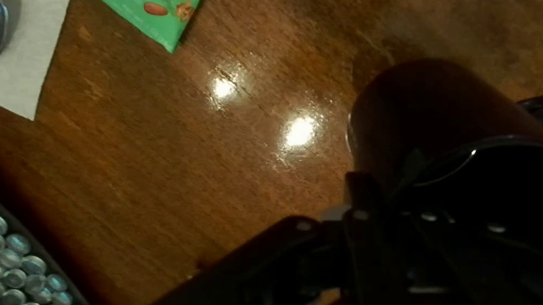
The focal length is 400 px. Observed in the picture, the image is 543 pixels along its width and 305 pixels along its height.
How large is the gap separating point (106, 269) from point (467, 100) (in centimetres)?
32.6

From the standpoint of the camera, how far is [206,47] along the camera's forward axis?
0.28m

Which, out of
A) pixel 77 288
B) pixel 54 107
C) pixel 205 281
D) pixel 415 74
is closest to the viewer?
pixel 205 281

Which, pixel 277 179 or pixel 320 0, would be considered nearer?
pixel 320 0

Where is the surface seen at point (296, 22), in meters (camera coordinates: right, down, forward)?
(0.017, -0.086, 0.268)

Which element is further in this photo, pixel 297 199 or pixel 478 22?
pixel 297 199

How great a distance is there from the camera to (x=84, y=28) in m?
0.29

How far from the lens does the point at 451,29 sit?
0.26m

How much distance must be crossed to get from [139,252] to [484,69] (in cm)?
30.4

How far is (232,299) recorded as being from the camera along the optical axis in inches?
3.57

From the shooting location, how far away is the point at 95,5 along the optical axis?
280 millimetres

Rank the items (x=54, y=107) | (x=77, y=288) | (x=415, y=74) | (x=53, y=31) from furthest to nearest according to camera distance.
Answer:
(x=77, y=288) > (x=54, y=107) > (x=53, y=31) > (x=415, y=74)

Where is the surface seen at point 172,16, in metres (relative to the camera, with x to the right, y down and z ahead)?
(-0.062, -0.086, 0.258)

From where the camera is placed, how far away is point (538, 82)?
0.26 metres

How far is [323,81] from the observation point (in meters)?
0.28

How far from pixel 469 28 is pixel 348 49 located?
79 mm

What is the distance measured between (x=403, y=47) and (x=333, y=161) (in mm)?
94

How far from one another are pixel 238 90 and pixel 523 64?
7.63 inches

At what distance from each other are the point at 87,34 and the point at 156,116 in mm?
71

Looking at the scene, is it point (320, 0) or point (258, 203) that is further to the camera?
point (258, 203)

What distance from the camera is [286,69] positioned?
0.28 m

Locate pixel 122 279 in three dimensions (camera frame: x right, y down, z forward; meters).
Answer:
(-0.131, 0.112, 0.362)

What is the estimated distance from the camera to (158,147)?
1.024ft
